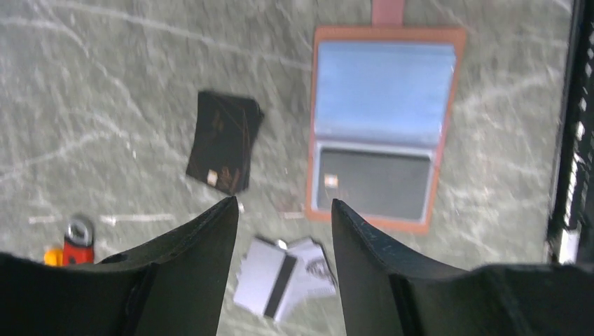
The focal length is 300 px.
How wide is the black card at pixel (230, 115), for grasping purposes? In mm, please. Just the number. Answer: 55
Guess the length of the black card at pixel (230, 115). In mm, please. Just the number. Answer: 87
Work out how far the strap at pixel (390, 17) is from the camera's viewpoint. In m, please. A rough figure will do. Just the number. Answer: 0.22
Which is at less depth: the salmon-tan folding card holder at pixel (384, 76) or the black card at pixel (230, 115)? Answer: salmon-tan folding card holder
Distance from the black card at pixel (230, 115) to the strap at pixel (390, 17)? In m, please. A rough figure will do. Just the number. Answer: 0.15
